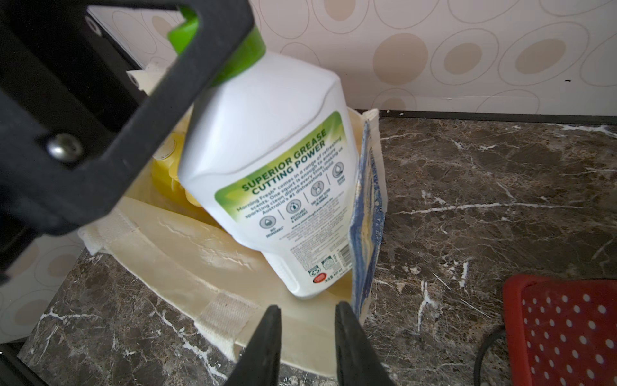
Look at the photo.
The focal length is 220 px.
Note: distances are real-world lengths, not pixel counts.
The distance of point column 375, row 24 from point column 379, row 289 is about 44.5 cm.
Checking point column 445, row 372 against point column 228, row 22, the one with less depth is point column 228, row 22.
Of point column 66, row 264 and point column 264, row 234, the camera is closer to point column 264, row 234.
